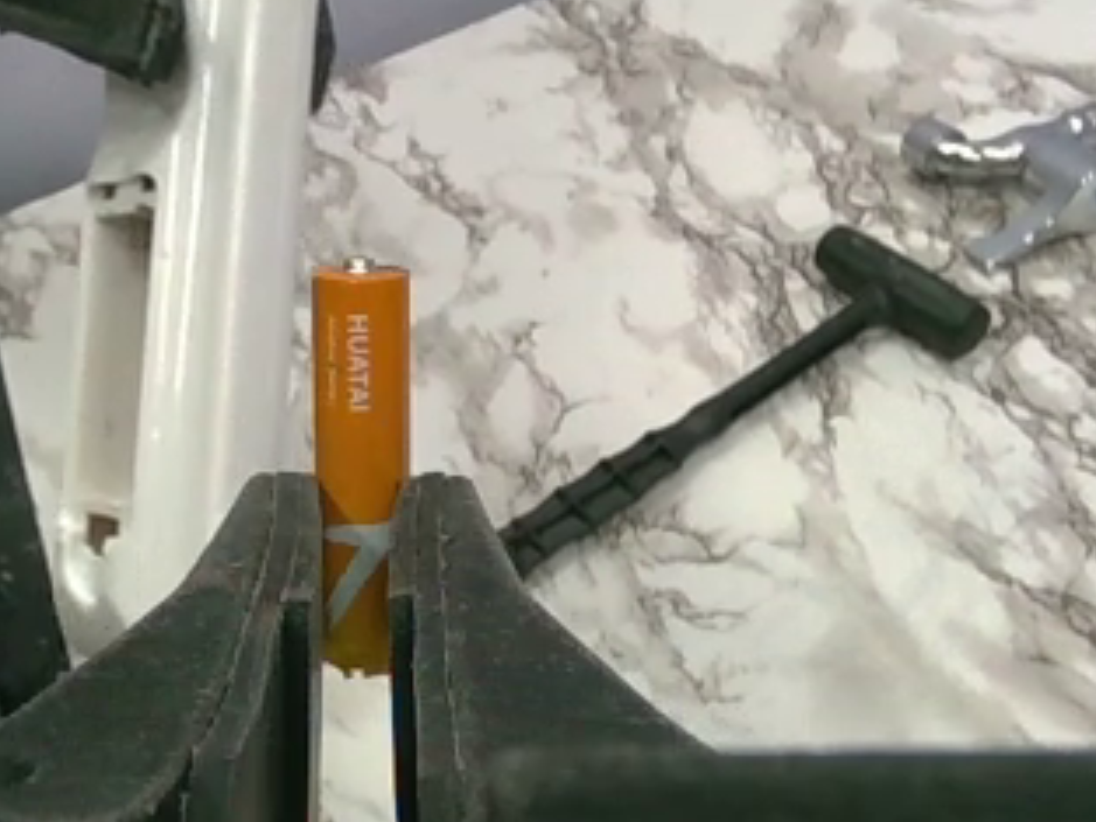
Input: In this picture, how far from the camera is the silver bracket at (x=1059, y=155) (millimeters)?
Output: The depth is 553 millimeters.
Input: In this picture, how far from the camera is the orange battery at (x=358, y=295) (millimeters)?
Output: The depth is 140 millimeters.
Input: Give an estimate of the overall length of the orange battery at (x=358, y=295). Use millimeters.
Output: It comes to about 43 millimeters.
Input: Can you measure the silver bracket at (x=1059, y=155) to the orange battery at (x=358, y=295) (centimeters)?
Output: The distance is about 49.5 centimeters.
